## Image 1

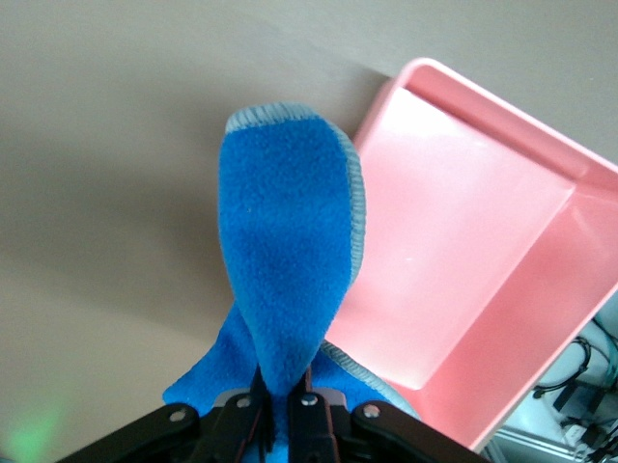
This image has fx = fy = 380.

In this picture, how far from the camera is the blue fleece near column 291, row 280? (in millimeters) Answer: 134mm
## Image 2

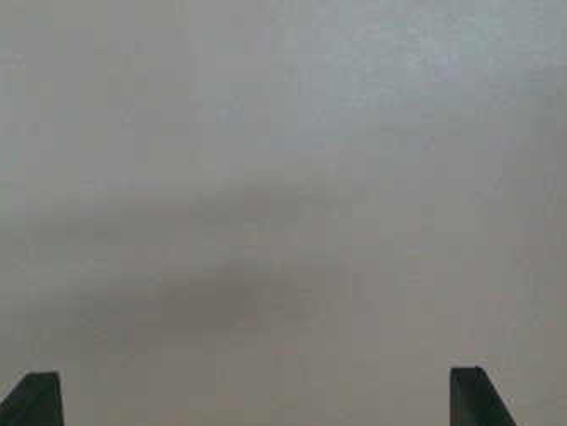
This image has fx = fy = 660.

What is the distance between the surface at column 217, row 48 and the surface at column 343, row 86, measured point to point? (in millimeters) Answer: 120mm
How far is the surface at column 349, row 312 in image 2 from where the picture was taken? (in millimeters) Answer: 626mm
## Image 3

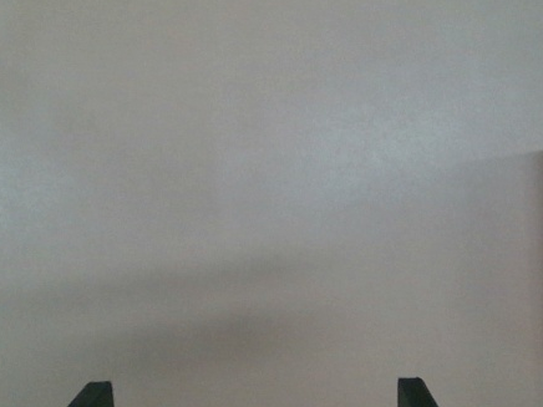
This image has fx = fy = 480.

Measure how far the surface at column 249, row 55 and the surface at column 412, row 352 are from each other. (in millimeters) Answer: 426mm
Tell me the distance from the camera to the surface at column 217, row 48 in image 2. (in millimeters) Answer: 594mm
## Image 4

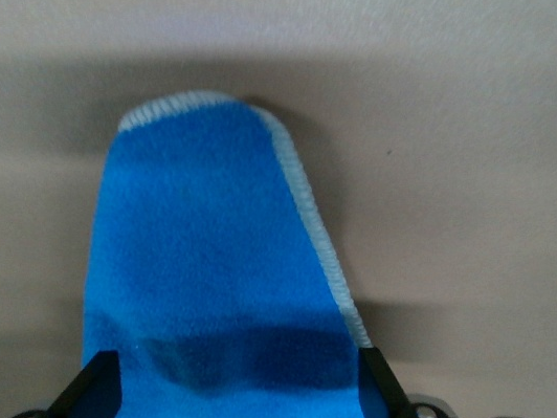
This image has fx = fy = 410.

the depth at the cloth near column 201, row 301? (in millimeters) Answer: 142mm
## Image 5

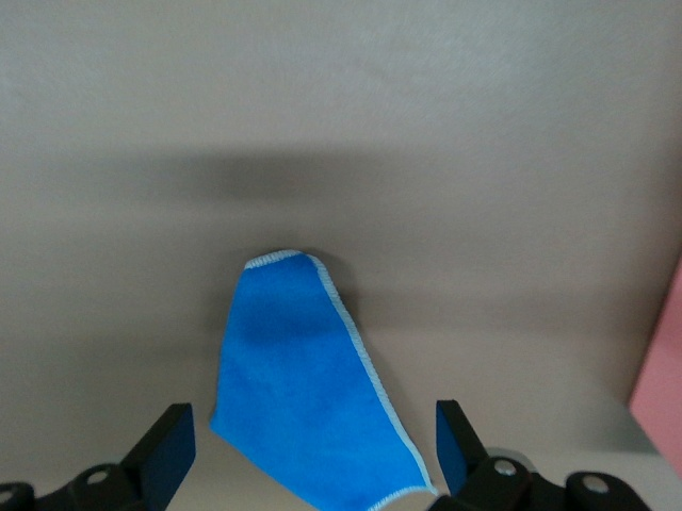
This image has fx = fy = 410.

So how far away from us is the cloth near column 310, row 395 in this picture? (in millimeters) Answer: 303mm
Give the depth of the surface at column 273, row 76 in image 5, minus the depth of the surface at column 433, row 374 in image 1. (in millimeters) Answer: -219mm
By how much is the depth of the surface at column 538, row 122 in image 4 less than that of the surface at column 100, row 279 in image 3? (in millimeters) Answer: 500mm
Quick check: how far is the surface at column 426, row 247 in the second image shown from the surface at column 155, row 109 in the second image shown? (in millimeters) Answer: 280mm
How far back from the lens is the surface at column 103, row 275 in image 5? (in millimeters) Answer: 282mm
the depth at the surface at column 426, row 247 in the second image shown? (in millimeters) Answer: 612mm
